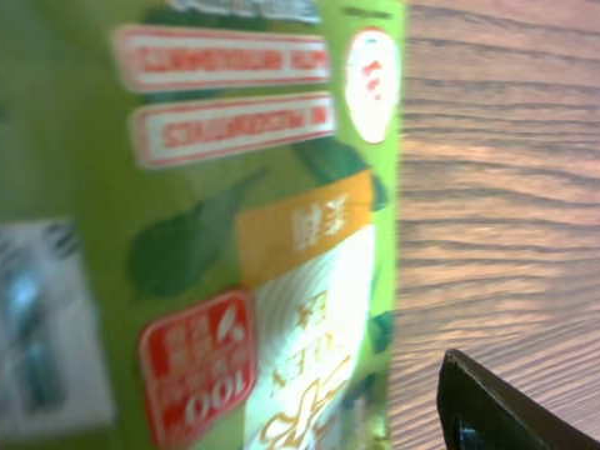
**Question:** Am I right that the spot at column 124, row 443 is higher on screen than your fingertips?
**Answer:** no

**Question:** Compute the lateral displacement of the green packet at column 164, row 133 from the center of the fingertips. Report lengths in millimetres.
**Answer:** left by 24 mm

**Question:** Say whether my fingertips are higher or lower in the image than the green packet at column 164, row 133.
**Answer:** lower

